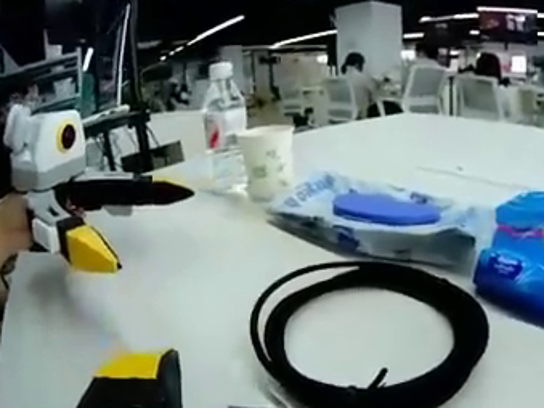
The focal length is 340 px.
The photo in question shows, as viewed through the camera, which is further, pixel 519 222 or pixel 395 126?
pixel 395 126

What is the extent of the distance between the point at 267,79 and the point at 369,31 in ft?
5.890

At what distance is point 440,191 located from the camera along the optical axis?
37.6 centimetres

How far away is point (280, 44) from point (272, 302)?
18.377ft

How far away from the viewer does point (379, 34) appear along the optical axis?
14.074 ft

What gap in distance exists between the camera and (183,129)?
6.793 feet

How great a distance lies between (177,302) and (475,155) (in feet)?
1.728

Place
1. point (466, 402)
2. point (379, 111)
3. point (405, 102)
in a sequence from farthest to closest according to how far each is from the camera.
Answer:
1. point (379, 111)
2. point (405, 102)
3. point (466, 402)

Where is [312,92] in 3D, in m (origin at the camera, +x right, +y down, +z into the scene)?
(0.472, -1.432, 4.191)

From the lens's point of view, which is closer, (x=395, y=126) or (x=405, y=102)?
(x=395, y=126)

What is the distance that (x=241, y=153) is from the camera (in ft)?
1.407

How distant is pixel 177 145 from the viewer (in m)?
2.062

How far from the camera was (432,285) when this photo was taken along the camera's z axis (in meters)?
0.198

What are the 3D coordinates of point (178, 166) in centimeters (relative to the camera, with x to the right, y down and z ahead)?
(-20.1, -7.8, 70.3)

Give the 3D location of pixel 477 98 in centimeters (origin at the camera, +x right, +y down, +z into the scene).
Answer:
(154.5, -84.1, 218.7)

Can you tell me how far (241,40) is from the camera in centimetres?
516.7

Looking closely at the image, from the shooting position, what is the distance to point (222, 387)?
0.167m

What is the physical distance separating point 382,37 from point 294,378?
16.661 feet

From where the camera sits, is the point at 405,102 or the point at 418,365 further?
the point at 405,102

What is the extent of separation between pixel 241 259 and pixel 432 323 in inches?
6.77

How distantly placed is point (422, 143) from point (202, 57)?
17.493 feet

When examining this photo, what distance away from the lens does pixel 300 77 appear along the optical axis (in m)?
4.966

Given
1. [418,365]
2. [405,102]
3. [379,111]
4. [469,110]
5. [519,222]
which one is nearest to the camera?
[418,365]
